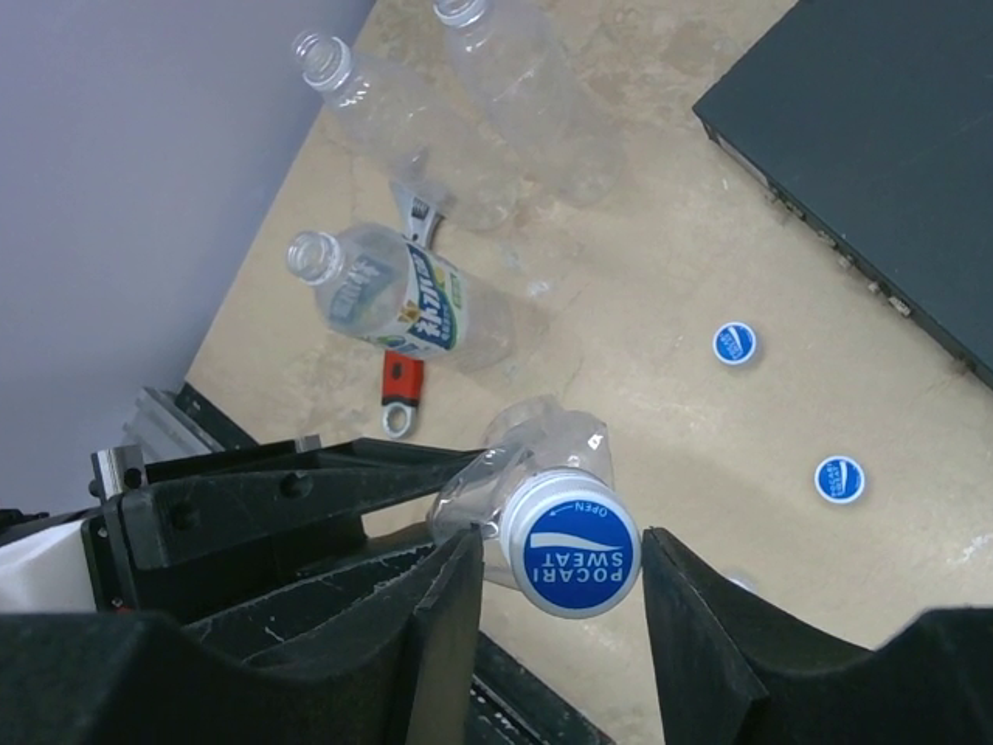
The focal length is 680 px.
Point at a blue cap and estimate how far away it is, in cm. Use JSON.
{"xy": [841, 477], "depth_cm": 41.1}
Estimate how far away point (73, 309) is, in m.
0.602
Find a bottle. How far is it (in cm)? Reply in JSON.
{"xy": [529, 97], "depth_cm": 40.8}
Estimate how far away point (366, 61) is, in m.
0.403
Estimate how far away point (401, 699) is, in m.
0.072
